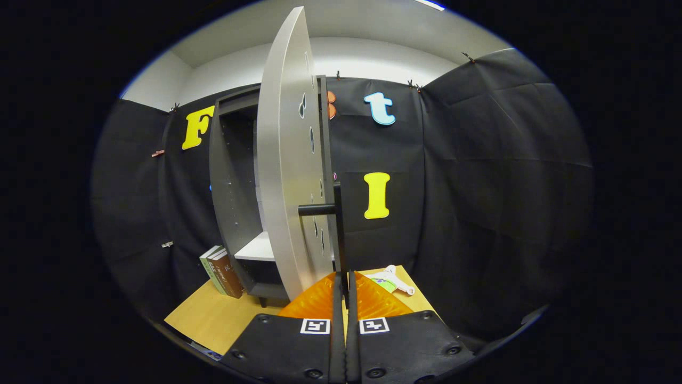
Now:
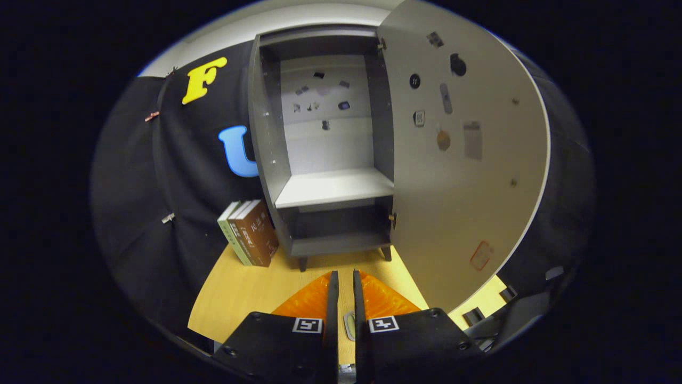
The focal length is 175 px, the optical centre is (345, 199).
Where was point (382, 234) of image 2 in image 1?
hidden
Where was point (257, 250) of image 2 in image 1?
[229, 285]
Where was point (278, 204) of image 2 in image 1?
[237, 255]
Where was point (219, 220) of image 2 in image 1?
[201, 257]
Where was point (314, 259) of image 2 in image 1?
[271, 299]
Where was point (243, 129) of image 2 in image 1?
hidden
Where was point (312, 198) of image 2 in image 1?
[260, 254]
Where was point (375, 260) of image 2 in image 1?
hidden
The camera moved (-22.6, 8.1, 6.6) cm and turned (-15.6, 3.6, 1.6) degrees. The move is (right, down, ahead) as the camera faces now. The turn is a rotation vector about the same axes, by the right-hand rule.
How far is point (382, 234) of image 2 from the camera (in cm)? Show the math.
In image 1: hidden, so can't triangulate
Depth ≈ 60.0 cm
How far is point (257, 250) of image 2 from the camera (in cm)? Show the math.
In image 1: (229, 285)
Lens distortion: too large to triangulate
Depth ≈ 56.6 cm
